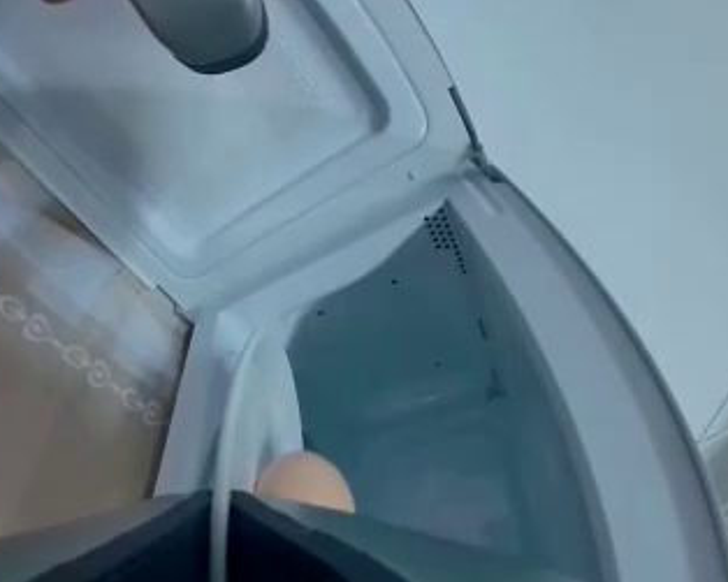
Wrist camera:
Depth of the food @ 307,483 from the viewer?
1: 6 cm 2: 12 cm 3: 8 cm
Answer: 2
Roughly how far is the food @ 307,483 from pixel 121,474 in the actual scene?
1: 25 cm 2: 51 cm 3: 12 cm
Answer: 3
Guess how far pixel 193,427 is from the lens.
1: 31 cm 2: 18 cm 3: 90 cm 4: 53 cm
Answer: 2
Can you tell how far pixel 33,492 is from the camera?
1: 42 cm 2: 10 cm 3: 20 cm 4: 5 cm
Answer: 2
I'd like the distance from the camera to pixel 42,402.
1: 12 cm 2: 6 cm
Answer: 1
Calculate the distance from pixel 193,427 to pixel 33,492.
1: 33 cm 2: 10 cm 3: 18 cm 4: 61 cm
Answer: 2
What is the direct line distance between pixel 52,26 and pixel 42,402?
1: 23 cm 2: 33 cm
Answer: 1
